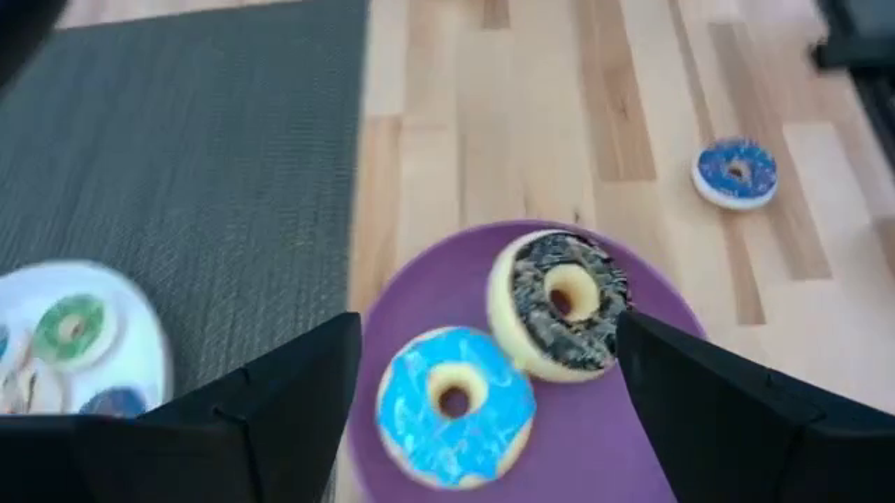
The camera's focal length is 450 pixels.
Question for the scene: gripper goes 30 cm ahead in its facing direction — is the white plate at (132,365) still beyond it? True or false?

false

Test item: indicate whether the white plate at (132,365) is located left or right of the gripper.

left

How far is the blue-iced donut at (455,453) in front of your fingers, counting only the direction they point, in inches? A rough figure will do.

3

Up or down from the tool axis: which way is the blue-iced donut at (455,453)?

down

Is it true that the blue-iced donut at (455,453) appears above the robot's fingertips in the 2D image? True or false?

false

